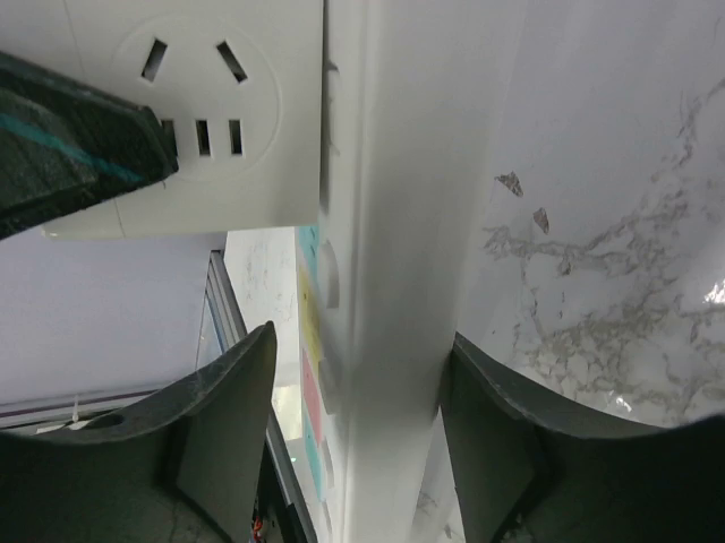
- point 162,481 camera depth: 6cm.
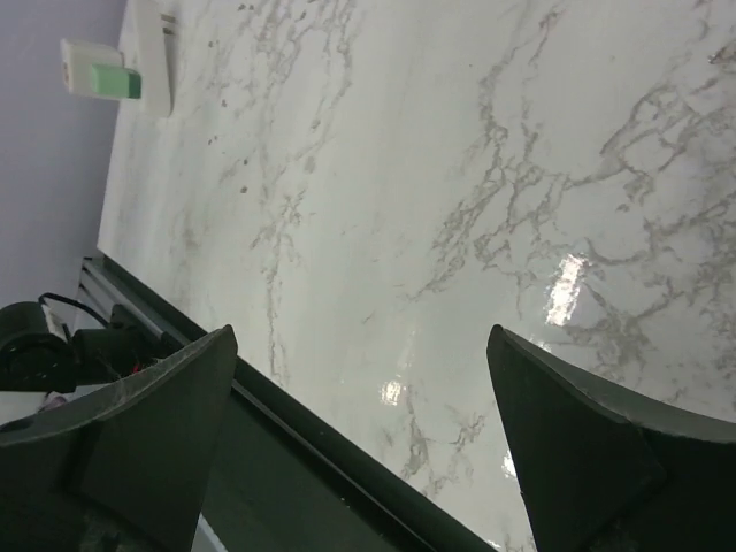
- point 350,98 camera depth: 31cm.
